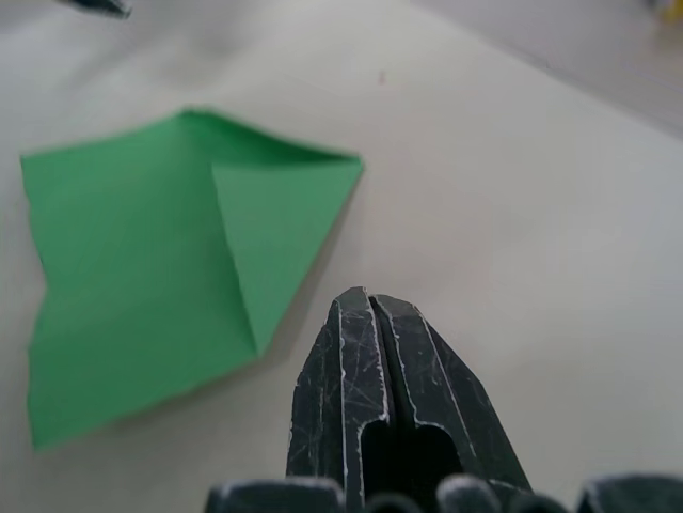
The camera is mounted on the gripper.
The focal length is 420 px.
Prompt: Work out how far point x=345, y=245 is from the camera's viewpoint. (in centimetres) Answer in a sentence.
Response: Point x=345, y=245 sits about 17.8 centimetres away.

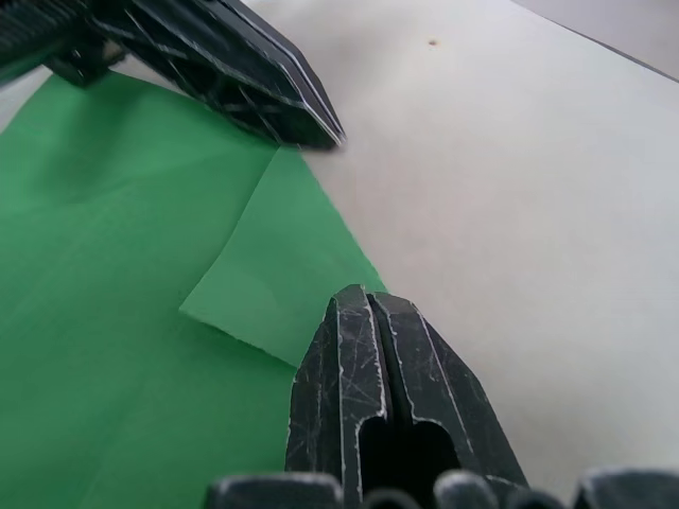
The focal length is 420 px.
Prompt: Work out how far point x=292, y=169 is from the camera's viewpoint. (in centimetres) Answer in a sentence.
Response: Point x=292, y=169 sits about 12.9 centimetres away.

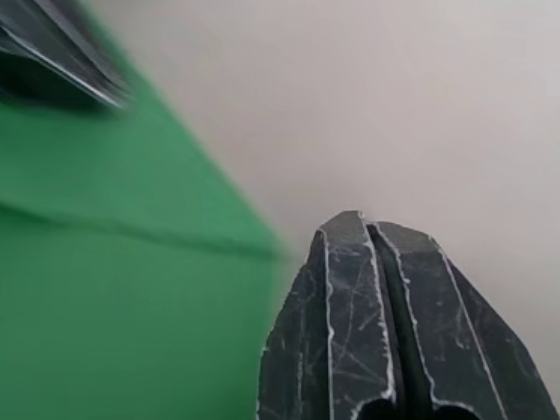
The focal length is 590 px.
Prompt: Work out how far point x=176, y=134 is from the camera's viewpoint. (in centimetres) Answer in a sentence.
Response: Point x=176, y=134 sits about 12.3 centimetres away.

